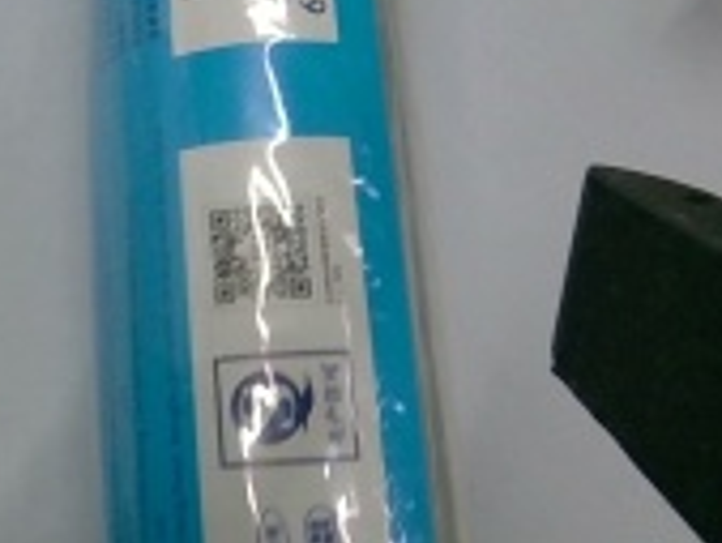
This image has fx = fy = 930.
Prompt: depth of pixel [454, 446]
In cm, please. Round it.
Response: approximately 19 cm

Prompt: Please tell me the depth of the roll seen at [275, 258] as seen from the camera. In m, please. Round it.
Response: approximately 0.13 m

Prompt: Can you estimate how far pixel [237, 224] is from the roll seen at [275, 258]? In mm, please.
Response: approximately 7 mm

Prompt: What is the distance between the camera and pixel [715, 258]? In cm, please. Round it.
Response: approximately 9 cm

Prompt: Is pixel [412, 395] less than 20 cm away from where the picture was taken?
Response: yes

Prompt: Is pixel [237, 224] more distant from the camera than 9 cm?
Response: yes

